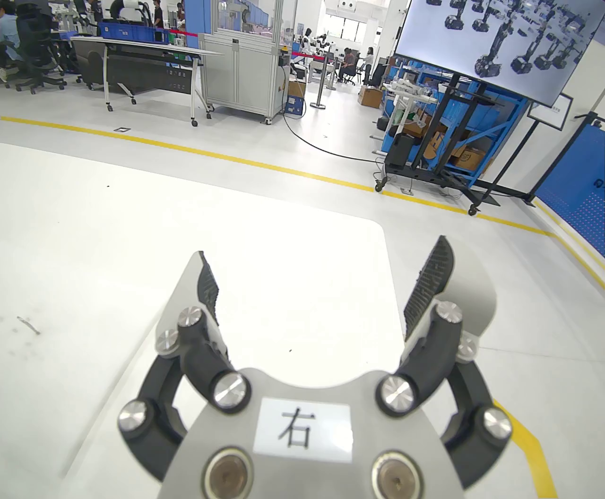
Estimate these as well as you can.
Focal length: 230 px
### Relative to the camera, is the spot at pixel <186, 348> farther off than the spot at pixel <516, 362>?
No

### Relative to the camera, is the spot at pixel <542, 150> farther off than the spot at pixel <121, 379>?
Yes

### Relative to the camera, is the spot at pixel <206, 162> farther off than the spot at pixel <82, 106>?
No

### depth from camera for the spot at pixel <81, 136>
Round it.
The camera is 1.9 m from the spot at pixel <81, 136>.

